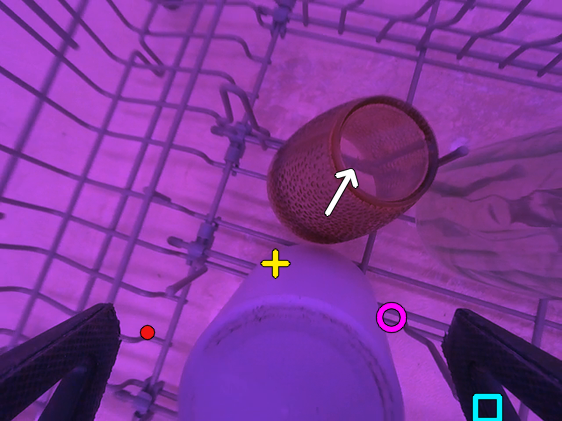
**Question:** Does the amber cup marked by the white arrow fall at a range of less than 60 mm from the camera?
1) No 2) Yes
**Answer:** 1

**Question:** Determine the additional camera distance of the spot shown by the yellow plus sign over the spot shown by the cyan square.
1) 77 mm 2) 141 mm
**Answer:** 1

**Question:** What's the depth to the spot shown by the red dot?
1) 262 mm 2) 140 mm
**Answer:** 1

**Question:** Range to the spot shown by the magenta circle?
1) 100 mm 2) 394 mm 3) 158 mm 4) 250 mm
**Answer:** 4

